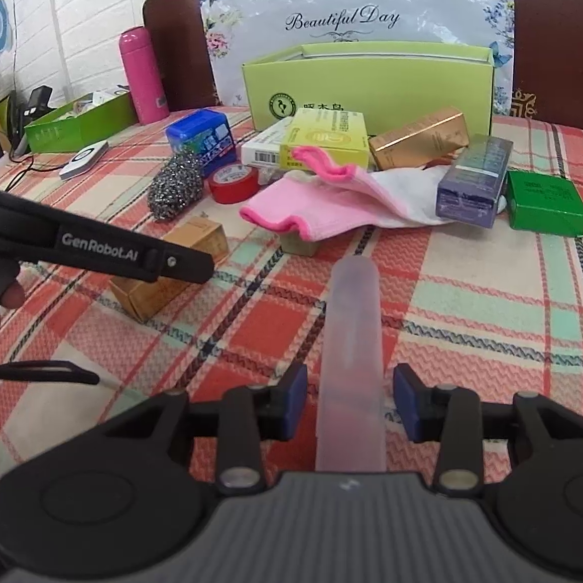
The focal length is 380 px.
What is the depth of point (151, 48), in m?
0.519
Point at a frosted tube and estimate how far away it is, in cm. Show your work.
Pixel: (352, 356)
Opposite edges: (321, 363), (383, 363)
Span in pixels = 383 − 321 = 62 px
Actual span ≈ 2.4 cm
Depth = focal length × actual span / span in pixels = 380 × 2.4 / 62 = 14.7 cm
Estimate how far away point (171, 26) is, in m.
0.513
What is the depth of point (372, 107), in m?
0.363
